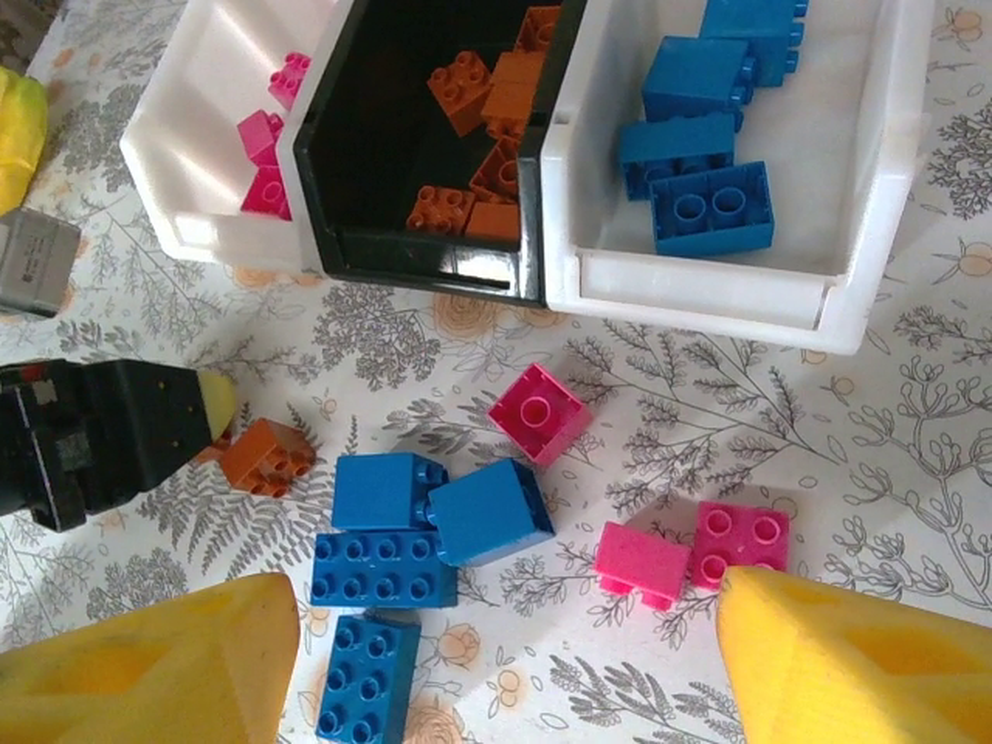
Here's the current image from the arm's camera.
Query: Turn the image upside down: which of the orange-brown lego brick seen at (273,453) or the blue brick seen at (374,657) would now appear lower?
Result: the orange-brown lego brick
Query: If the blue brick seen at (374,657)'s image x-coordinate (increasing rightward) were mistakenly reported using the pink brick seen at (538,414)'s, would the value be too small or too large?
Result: too large
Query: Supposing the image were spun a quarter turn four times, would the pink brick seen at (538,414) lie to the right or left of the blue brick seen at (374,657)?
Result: right
